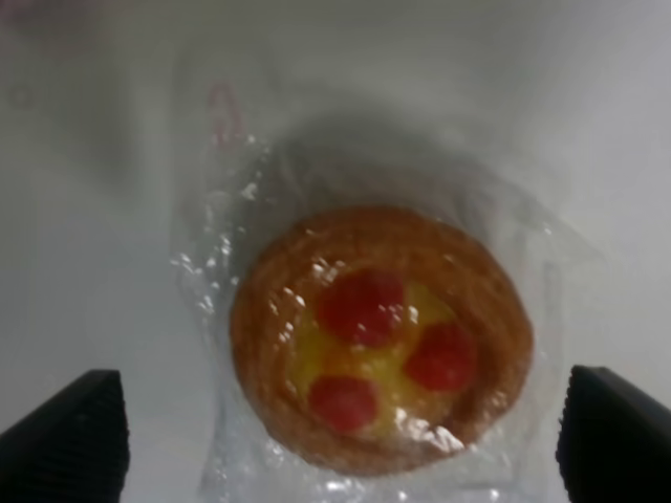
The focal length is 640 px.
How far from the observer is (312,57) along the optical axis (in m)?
0.142

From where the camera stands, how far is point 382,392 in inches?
5.84

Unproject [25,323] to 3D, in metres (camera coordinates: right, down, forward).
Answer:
(-0.080, 0.018, 0.166)

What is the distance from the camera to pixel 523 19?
0.140 meters

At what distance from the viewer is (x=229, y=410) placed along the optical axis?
17.7cm

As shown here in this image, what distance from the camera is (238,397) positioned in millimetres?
175

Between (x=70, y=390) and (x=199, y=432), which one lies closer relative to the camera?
(x=70, y=390)

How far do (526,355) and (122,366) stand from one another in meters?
0.104

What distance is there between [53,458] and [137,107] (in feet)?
0.274

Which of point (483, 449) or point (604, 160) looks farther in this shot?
point (483, 449)

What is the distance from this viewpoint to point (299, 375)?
0.485 feet

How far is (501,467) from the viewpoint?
185mm

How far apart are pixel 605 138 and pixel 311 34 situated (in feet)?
0.236

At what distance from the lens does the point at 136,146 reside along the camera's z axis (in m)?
0.149

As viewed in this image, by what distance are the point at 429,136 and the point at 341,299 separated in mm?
44

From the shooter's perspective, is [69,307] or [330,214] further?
[69,307]

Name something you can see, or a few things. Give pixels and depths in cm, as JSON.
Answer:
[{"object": "tart", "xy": [380, 340], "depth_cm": 14.2}]

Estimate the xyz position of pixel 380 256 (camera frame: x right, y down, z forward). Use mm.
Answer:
(9, 1, 136)
